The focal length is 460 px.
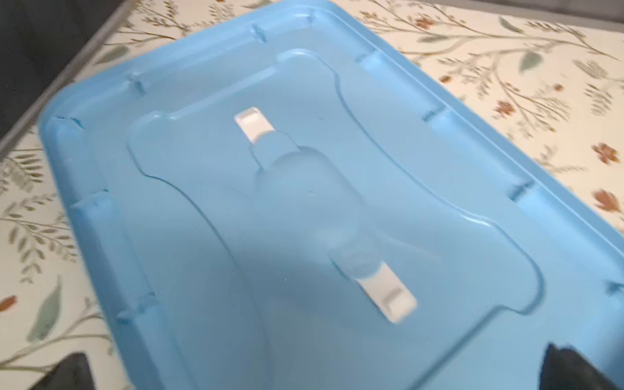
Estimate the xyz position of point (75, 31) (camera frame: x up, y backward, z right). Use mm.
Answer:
(144, -414, -220)

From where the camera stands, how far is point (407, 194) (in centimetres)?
28.8

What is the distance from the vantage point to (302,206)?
28.2cm

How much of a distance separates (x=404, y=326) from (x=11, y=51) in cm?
34.4

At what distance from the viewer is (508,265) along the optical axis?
263 millimetres

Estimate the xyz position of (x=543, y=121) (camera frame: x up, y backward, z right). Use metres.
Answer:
(0.052, -0.330, 0.169)

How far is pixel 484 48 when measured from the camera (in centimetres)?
37.5

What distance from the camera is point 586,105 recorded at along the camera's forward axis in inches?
13.34

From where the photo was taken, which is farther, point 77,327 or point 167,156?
point 167,156

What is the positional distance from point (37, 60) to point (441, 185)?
34.0 centimetres

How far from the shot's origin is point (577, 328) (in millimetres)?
244

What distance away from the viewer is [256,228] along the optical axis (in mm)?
274

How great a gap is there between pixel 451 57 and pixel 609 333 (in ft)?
0.706

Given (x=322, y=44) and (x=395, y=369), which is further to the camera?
(x=322, y=44)

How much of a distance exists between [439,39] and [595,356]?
24.6cm

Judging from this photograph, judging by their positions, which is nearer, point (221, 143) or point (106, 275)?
point (106, 275)

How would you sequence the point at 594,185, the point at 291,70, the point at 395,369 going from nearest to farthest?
the point at 395,369 → the point at 594,185 → the point at 291,70

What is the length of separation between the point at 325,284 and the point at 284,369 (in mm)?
44

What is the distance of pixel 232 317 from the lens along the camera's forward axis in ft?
0.813

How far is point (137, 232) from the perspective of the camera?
27.2cm

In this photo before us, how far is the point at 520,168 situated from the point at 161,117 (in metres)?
0.241

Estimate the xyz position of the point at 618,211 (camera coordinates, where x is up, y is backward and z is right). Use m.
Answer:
(-0.007, -0.288, 0.191)

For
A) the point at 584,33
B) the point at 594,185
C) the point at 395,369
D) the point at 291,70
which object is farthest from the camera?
the point at 584,33
